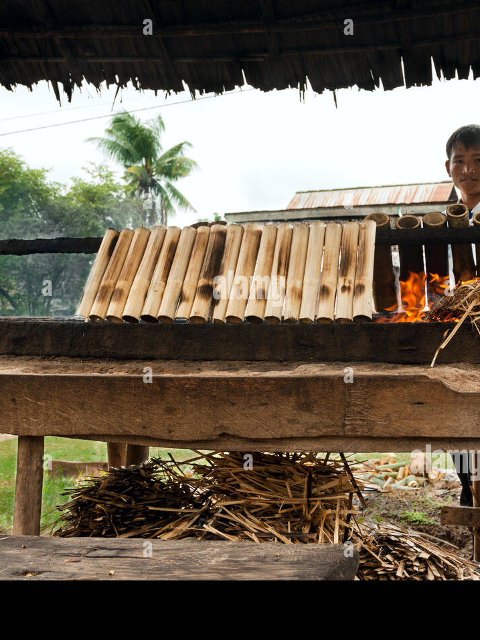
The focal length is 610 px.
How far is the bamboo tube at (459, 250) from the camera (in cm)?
292.6
